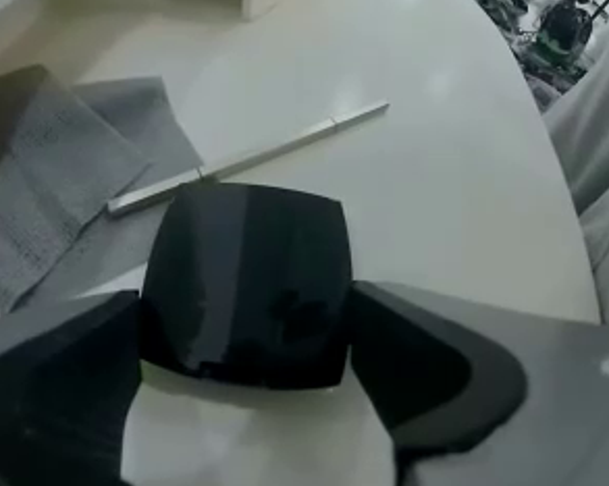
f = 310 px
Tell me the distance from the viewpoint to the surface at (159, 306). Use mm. 105
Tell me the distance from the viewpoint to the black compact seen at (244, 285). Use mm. 110
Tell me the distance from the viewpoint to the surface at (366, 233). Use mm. 144
